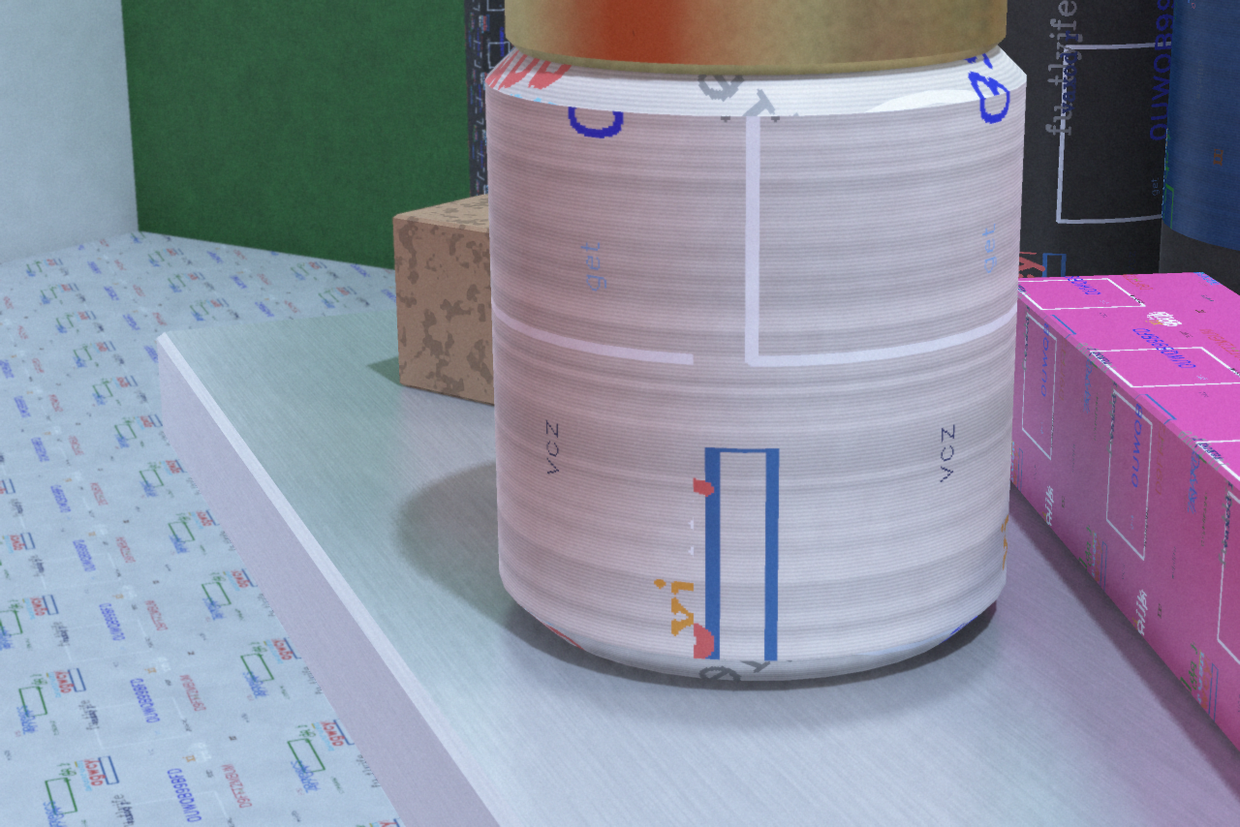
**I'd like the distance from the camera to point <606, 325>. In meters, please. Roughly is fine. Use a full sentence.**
The depth at point <606, 325> is 0.34 meters.

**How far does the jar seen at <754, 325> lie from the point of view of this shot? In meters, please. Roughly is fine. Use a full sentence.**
The depth at the jar seen at <754, 325> is 0.33 meters.

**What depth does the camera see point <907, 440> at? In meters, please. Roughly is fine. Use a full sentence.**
In this image, the depth of point <907, 440> is roughly 0.34 meters.

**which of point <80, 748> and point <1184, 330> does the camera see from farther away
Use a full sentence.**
Checking point <80, 748> against point <1184, 330>, the farther from the camera turns out to be point <80, 748>.

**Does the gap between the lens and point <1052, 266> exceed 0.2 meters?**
Yes.

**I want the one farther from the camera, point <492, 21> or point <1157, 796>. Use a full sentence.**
Measured from the camera, the farther of point <492, 21> and point <1157, 796> is point <492, 21>.

